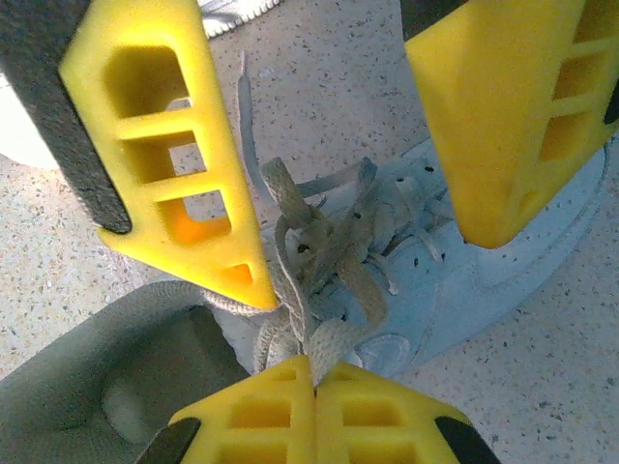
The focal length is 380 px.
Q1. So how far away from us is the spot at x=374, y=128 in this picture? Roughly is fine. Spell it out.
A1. two hundred thirty-five millimetres

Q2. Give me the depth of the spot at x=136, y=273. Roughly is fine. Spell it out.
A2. two hundred thirty-two millimetres

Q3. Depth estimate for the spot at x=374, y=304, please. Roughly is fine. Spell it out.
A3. one hundred six millimetres

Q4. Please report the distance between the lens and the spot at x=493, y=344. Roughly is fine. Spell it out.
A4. two hundred five millimetres

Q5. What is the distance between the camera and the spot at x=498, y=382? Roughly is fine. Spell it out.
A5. two hundred two millimetres

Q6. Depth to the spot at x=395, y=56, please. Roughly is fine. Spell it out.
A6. two hundred forty-three millimetres

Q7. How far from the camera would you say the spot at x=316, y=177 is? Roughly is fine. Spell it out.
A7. two hundred thirty-two millimetres

